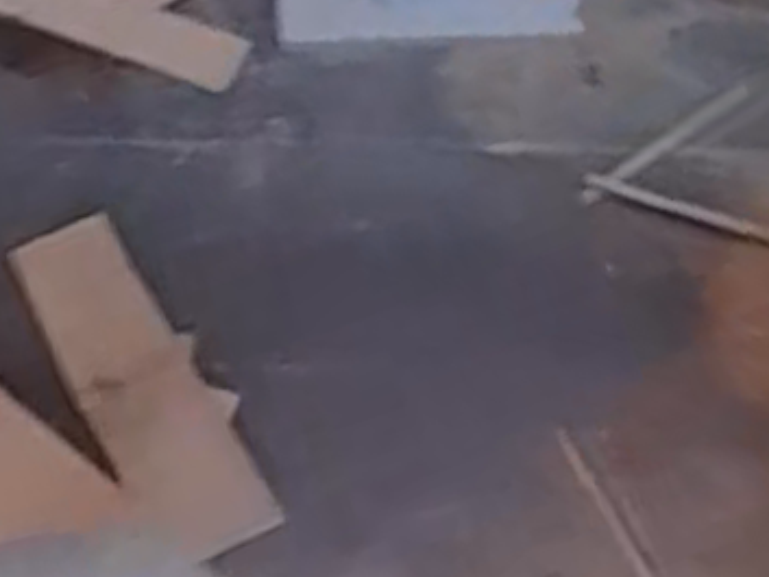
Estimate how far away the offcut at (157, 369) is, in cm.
162.1
